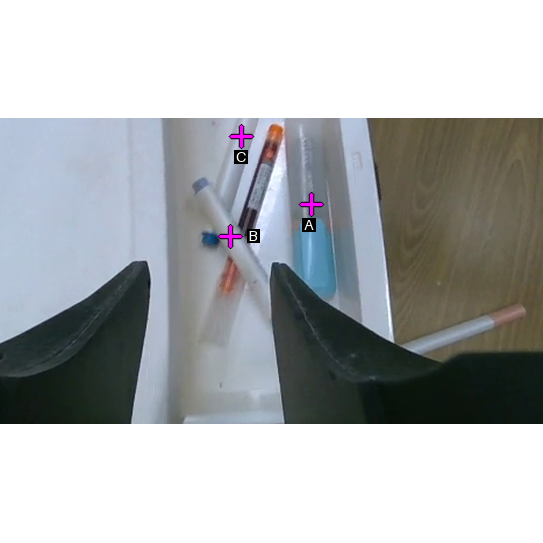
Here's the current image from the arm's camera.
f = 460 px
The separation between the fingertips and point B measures 13.1 centimeters.
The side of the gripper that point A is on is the right.
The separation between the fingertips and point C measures 16.6 centimeters.
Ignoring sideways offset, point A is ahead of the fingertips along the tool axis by 9.7 centimeters.
